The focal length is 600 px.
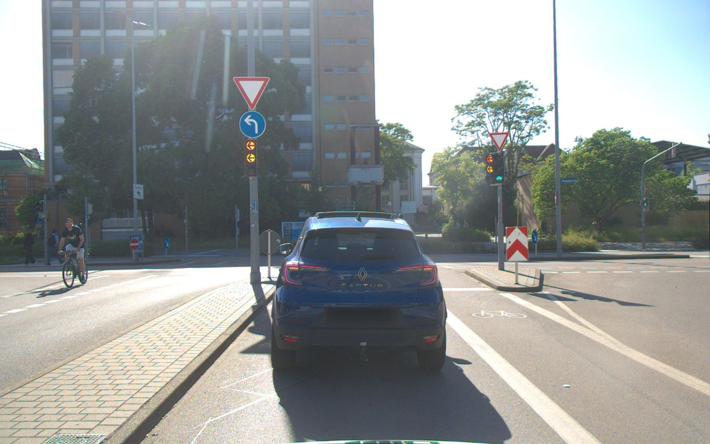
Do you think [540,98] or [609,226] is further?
[540,98]

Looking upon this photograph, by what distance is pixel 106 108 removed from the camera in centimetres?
5128

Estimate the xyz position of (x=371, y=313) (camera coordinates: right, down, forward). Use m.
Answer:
(0.11, 0.87, 5.76)

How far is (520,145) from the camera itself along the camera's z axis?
6727 cm

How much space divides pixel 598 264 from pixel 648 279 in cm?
515

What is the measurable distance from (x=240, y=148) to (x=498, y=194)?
2392 cm

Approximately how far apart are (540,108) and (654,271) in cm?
5593

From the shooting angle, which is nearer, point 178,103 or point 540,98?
point 178,103

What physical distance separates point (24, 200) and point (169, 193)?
3317cm

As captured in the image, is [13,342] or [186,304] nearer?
[13,342]

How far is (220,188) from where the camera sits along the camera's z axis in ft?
169

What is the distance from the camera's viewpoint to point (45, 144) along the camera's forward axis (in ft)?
254

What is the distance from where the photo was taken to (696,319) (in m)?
9.51

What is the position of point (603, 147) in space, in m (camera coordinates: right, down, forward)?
(17.85, -4.94, 43.88)

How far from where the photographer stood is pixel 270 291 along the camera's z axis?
12078 millimetres

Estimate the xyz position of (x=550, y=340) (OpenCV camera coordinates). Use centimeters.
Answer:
(248, 153, 781)

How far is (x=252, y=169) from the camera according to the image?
53000mm

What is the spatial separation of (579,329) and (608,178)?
35976mm

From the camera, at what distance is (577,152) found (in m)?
44.3

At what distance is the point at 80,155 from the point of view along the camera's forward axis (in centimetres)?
5367

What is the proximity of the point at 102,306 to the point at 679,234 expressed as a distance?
144ft

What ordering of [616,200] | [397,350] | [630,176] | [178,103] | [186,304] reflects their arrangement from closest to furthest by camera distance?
1. [397,350]
2. [186,304]
3. [630,176]
4. [616,200]
5. [178,103]

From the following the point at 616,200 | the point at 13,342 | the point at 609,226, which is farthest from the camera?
the point at 609,226
